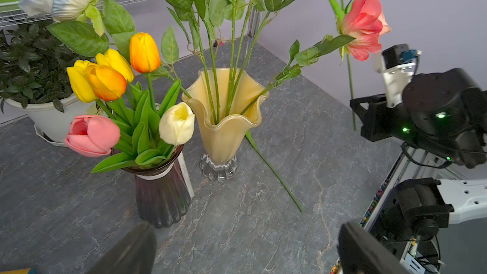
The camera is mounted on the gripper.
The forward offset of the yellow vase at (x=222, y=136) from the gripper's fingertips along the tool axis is 10.2 in.
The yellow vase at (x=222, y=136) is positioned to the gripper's left.
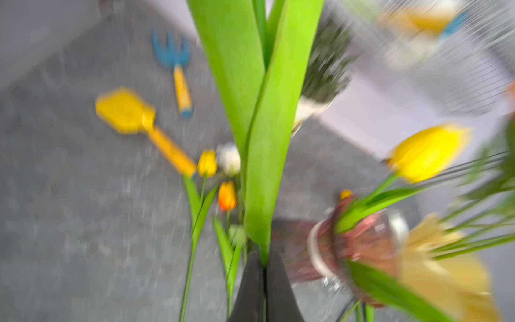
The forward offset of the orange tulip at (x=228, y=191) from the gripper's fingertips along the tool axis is 8.2 in.
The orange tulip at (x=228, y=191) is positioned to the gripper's left.
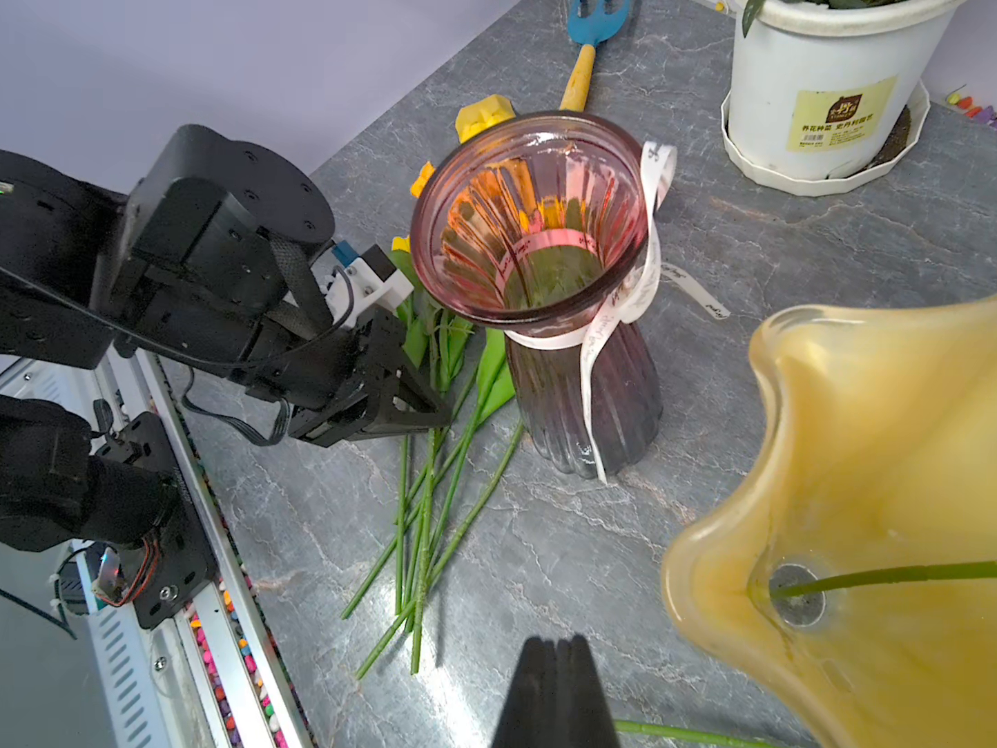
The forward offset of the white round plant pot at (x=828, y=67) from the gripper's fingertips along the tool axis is 12.3 in.
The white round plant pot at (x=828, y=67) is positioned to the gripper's right.
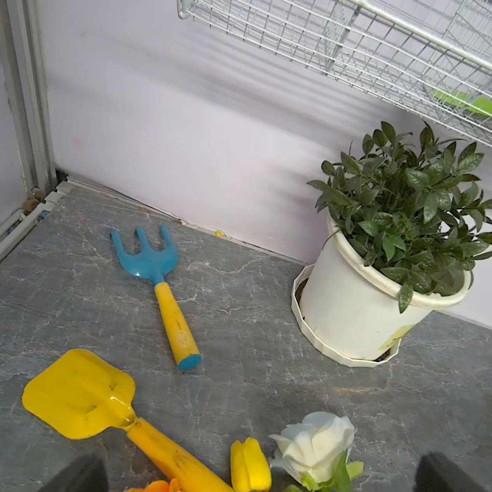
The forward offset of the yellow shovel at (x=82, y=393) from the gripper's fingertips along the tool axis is 5.8 in.
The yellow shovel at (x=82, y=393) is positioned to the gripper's left.
